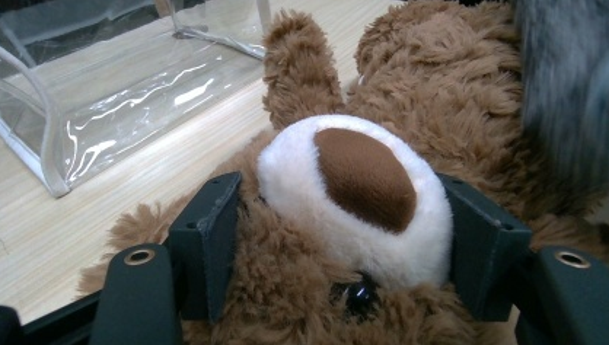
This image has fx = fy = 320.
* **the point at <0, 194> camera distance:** 244 mm.
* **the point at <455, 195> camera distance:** 87 mm.
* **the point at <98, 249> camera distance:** 204 mm.
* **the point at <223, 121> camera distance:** 291 mm.
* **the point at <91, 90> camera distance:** 343 mm.
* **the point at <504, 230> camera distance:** 69 mm.
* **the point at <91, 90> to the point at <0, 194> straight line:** 145 mm.
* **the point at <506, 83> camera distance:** 150 mm.
